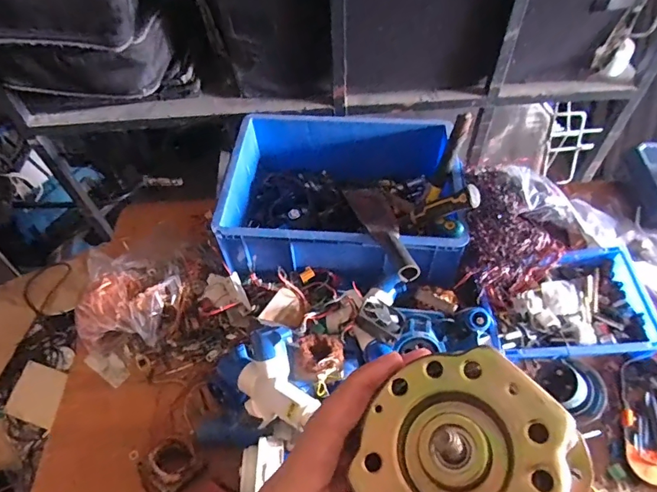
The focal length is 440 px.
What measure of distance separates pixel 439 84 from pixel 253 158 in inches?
18.83

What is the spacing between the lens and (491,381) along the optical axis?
7.07 inches

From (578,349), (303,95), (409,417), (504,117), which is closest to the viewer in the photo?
(409,417)

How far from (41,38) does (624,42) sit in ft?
4.156

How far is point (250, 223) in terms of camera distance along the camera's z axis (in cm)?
104.9

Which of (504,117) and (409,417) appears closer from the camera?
(409,417)

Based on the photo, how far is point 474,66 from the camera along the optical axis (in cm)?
102.6

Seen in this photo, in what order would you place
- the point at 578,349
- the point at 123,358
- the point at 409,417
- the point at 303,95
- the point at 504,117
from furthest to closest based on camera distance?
the point at 504,117 > the point at 303,95 > the point at 123,358 > the point at 578,349 > the point at 409,417

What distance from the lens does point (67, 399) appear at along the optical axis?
853mm

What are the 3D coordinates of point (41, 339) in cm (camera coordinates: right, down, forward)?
(-79.1, 25.9, 125.1)

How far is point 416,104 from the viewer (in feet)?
3.572

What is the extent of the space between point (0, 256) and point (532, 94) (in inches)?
65.13

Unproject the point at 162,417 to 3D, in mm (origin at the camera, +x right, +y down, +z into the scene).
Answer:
(-302, 314, 821)

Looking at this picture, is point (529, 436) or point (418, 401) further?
point (418, 401)

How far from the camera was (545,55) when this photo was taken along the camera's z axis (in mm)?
1036

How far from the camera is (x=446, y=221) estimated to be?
2.755 feet

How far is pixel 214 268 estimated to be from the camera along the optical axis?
975mm

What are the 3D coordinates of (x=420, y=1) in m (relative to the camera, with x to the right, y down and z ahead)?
(0.196, -0.521, 0.938)

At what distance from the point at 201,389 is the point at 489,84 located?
0.941 metres

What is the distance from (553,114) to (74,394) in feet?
5.009

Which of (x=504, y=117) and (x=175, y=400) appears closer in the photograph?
(x=175, y=400)

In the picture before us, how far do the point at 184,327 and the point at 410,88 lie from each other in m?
0.748

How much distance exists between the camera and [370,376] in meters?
0.194
